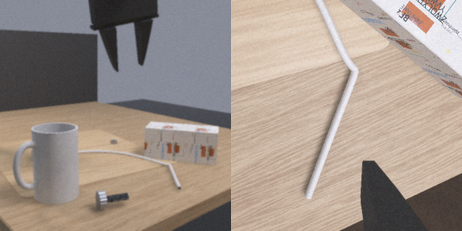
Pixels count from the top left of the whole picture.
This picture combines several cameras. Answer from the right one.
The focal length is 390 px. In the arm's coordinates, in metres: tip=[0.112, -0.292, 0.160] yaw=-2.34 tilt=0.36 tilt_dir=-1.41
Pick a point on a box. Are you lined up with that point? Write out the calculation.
Box: at (439, 10)
Where the gripper would land: (242, 68)
Gap right in the image: about 0.130 m
Gap up in the image: about 0.045 m
Image right, in the arm's axes = (cos(yaw), sin(yaw)) = (cos(-2.34), sin(-2.34)) = (-0.696, -0.718)
Image up, in the arm's axes = (-sin(yaw), cos(yaw)) = (0.718, -0.696)
Move = gap right * image right + gap up * image up = 0.130 * (-0.696, -0.718) + 0.045 * (0.718, -0.696) = (-0.058, -0.125) m
New position = tip + move = (0.112, -0.292) + (-0.058, -0.125) = (0.054, -0.417) m
Length of the move = sqrt((-0.058)^2 + (-0.125)^2) = 0.138 m
Lined up (within 0.02 m)? 0.138 >= 0.02, so no
